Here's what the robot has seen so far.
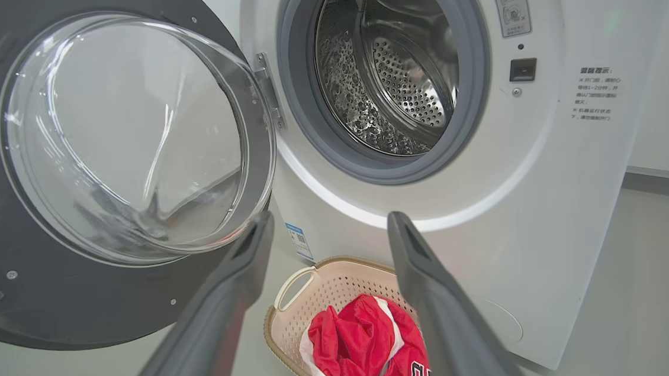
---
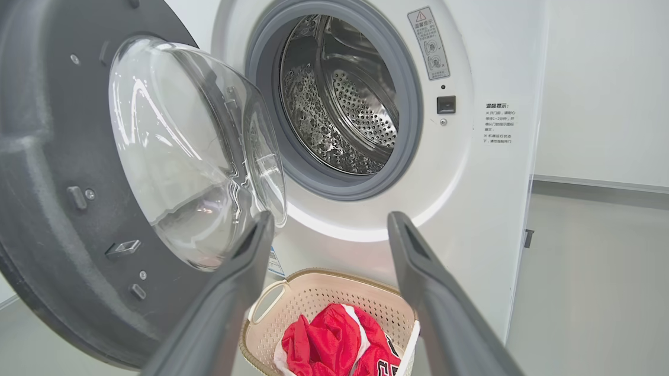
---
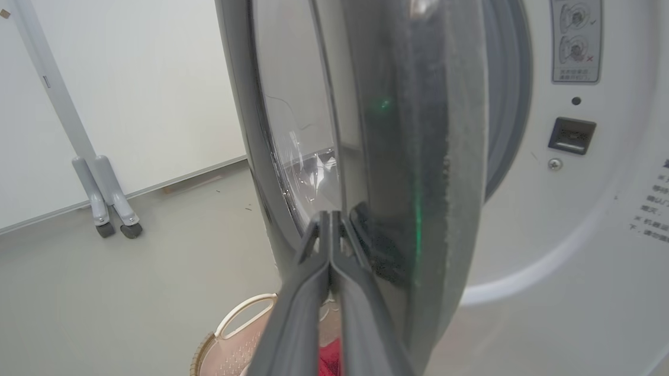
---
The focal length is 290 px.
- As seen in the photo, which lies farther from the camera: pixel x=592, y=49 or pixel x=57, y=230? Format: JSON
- {"result": "pixel x=57, y=230"}
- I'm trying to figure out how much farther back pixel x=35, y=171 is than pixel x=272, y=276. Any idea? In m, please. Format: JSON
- {"result_m": 0.256}
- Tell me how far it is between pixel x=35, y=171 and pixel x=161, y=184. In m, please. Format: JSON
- {"result_m": 0.430}
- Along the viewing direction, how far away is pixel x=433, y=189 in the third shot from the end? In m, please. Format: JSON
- {"result_m": 0.441}
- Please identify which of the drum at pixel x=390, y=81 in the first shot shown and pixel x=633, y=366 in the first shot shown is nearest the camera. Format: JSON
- {"result": "pixel x=633, y=366 in the first shot shown"}
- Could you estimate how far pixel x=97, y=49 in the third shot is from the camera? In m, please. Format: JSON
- {"result_m": 1.012}
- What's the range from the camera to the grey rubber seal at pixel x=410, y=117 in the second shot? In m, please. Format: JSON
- {"result_m": 0.414}
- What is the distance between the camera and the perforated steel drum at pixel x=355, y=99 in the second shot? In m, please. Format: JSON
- {"result_m": 0.888}
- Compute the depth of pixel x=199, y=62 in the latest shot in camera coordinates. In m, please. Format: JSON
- {"result_m": 1.249}
